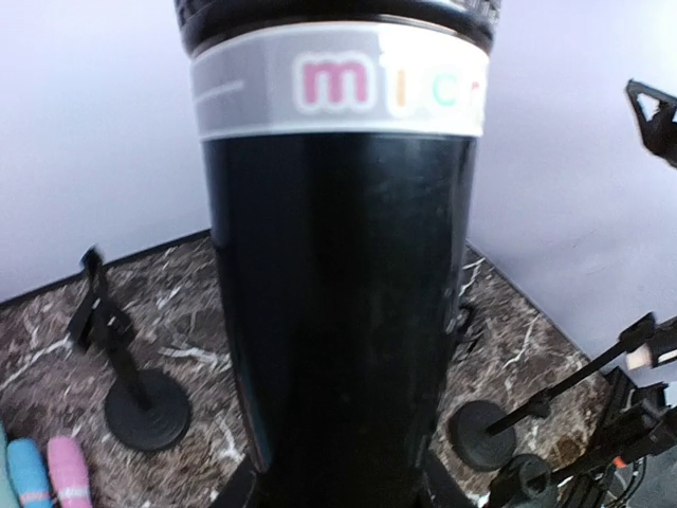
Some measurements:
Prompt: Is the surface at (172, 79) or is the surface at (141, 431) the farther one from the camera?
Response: That would be the surface at (172, 79).

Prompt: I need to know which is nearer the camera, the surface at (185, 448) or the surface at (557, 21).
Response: The surface at (185, 448) is the nearer one.

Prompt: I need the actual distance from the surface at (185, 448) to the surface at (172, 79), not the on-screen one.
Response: I get 46.1 centimetres.

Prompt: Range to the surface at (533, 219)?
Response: The surface at (533, 219) sits about 70.2 centimetres away.

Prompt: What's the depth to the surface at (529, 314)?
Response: That's 65.7 centimetres.

